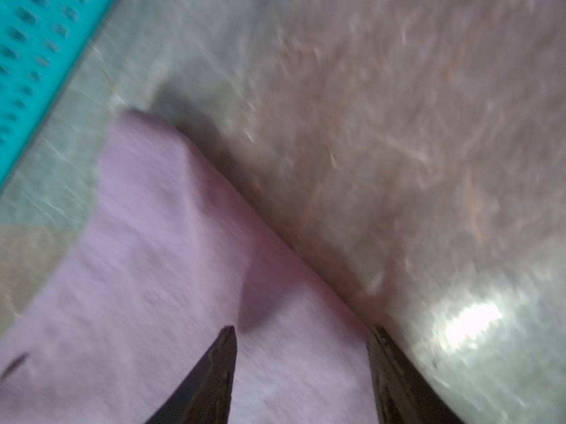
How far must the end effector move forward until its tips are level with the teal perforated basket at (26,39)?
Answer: 7.9 cm.
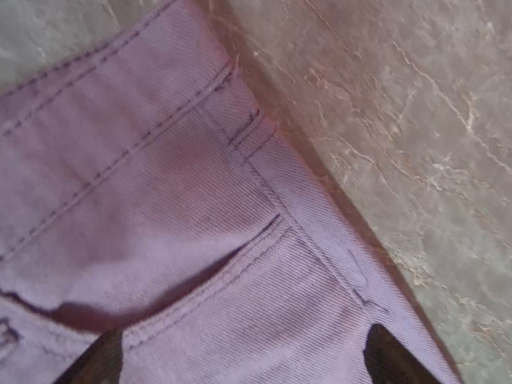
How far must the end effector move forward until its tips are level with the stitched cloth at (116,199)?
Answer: 4.8 cm.
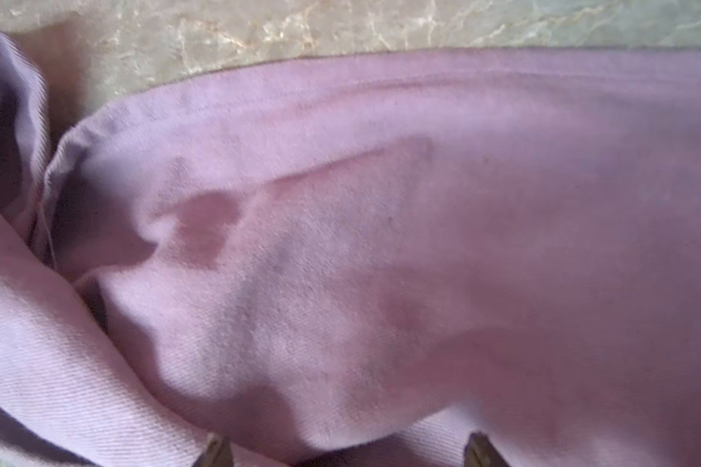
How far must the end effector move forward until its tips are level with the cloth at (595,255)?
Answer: 6.9 cm.
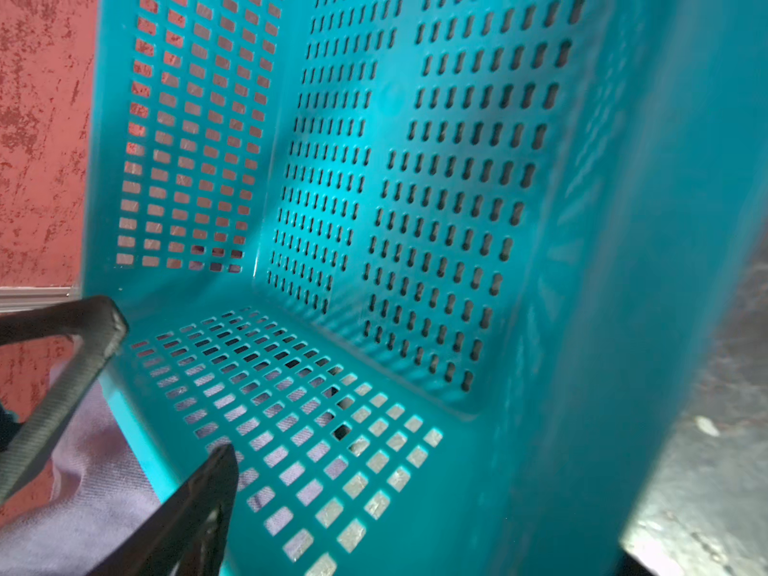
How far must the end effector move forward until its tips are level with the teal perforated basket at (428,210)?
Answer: 10.7 cm.
